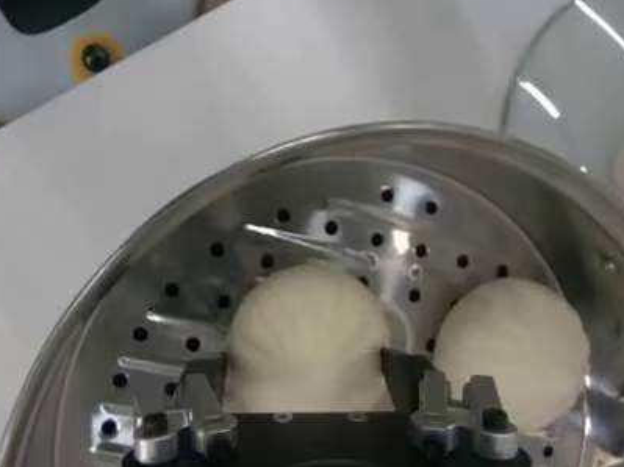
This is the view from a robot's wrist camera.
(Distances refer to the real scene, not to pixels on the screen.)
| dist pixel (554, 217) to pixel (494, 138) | 0.08 m |
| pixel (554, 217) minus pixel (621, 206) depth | 0.04 m |
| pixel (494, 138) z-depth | 0.19 m |
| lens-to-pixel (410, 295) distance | 0.27 m |
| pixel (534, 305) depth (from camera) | 0.24 m |
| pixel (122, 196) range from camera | 0.37 m |
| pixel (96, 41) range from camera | 0.83 m |
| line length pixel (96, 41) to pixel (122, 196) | 0.59 m |
